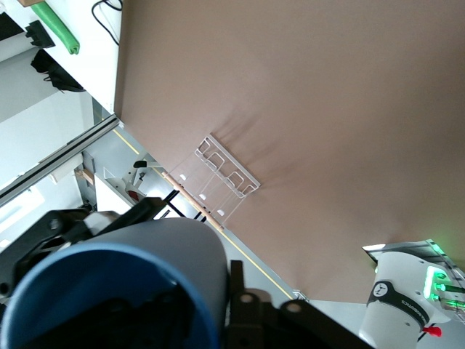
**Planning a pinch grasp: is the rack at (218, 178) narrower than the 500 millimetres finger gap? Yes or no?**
yes

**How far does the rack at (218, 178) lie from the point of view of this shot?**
Roughly 96.3 centimetres.

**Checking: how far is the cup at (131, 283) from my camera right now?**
Close to 17.4 centimetres.

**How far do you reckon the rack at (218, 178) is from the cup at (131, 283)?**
Looks like 79.1 centimetres.

